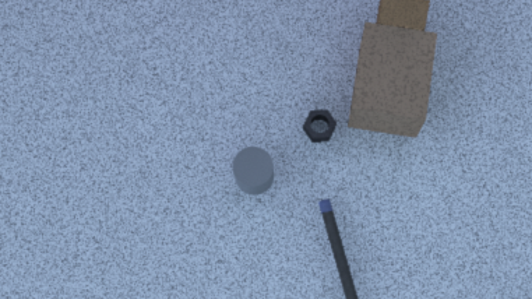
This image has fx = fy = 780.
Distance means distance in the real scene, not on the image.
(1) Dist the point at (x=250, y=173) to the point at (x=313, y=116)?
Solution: 101 millimeters
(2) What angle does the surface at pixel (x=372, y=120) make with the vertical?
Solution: 0°
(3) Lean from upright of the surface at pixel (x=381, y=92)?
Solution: 90°
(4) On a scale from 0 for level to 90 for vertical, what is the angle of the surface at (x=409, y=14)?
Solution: 21°
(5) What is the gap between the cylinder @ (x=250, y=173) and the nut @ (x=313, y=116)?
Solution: 53 millimeters
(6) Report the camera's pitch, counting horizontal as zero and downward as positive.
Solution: 73°
